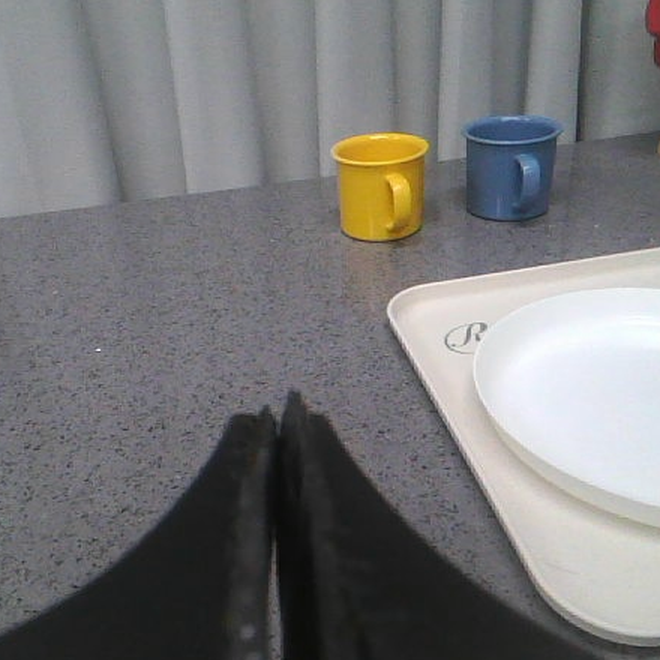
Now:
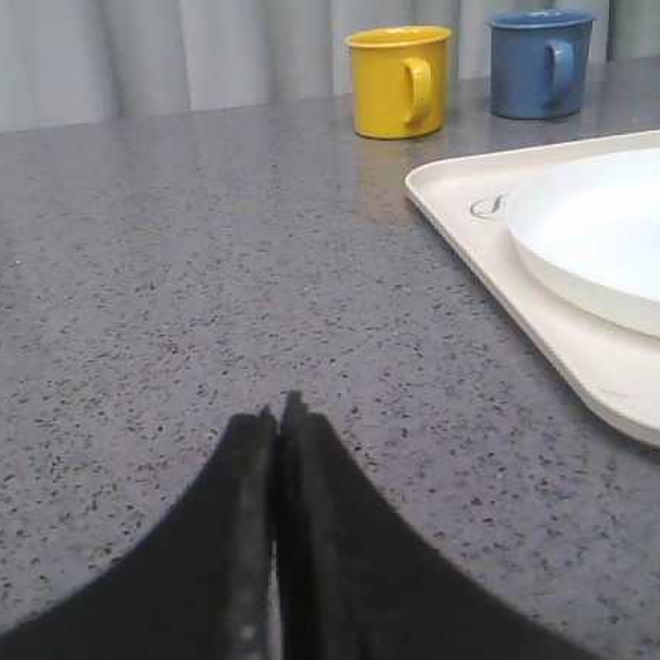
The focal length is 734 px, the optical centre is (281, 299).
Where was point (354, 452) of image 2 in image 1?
hidden
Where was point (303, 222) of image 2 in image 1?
[296, 348]
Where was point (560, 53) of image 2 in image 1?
[527, 168]
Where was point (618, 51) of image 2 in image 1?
[587, 129]
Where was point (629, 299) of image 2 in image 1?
[574, 478]
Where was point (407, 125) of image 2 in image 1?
[389, 230]
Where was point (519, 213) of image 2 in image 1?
[486, 360]
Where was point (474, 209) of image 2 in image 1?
[448, 340]
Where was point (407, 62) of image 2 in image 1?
[388, 178]
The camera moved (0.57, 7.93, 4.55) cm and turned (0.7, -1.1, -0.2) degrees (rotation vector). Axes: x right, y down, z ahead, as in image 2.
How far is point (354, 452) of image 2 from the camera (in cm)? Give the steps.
In image 1: hidden, so can't triangulate
Depth by eye: about 23.3 cm
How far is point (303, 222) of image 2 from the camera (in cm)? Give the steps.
In image 1: (296, 348)
Lens distortion: small
Corrected for the turn = (296, 348) rotated by (-0.7, 1.1, 0.2) degrees = (310, 357)
Shift in y = 357 - 222 = 135 px
Pixels from centre = 357 - 299 = 58 px
Depth = (focal length * move down - pixels from centre * move ahead) / shift = (734 * 7.93 - 58 * 4.55) / 135 = (5820.62 - 263.9) / 135 = 5556.72 / 135 = 41.2 cm
